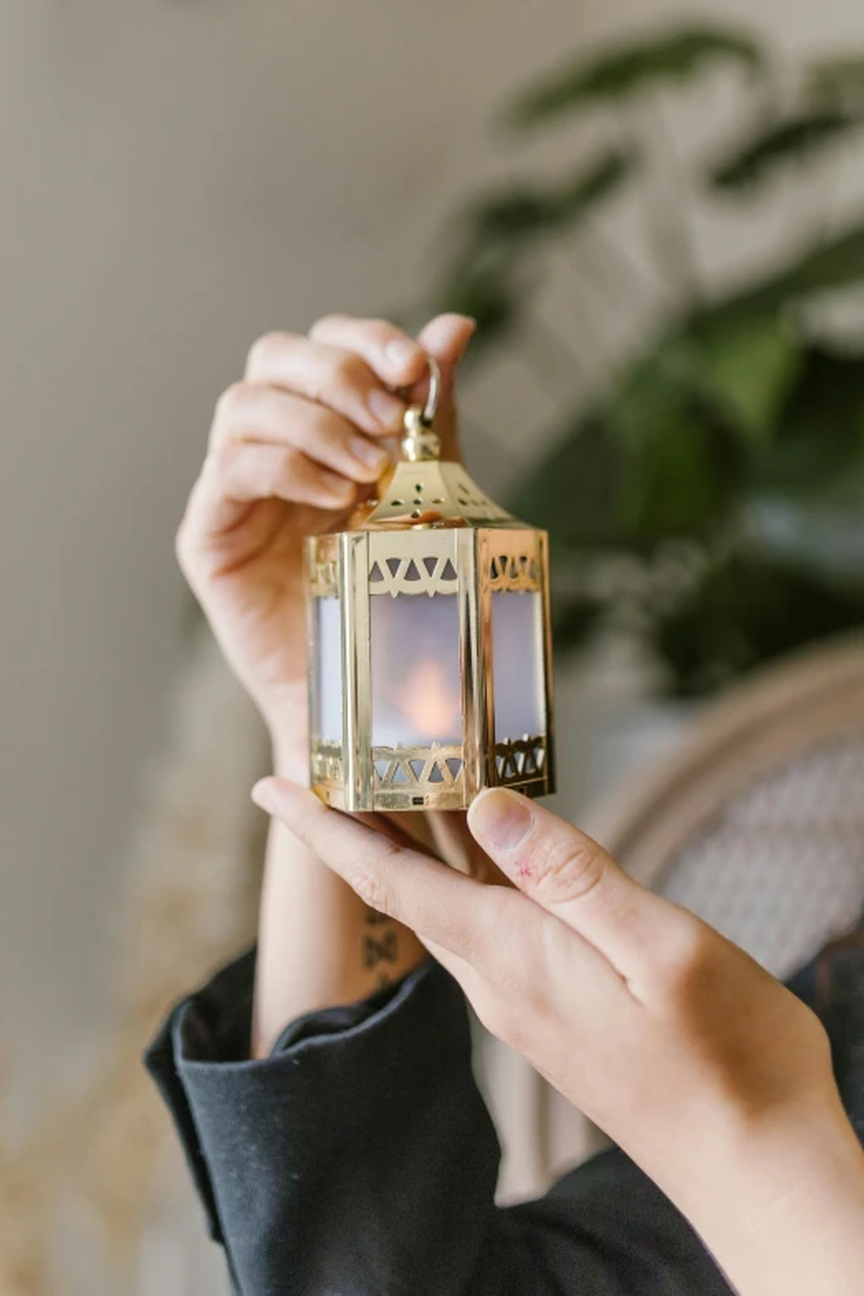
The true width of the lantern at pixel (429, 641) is 7.1 centimetres.
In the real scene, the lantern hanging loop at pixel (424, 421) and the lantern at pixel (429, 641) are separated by 8.3 centimetres, point to point.
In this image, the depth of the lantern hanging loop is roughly 58.7 centimetres.
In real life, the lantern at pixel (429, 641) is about 13.2 centimetres long.
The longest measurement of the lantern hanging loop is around 3.4 centimetres.
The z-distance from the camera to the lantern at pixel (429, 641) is 54.4 centimetres.
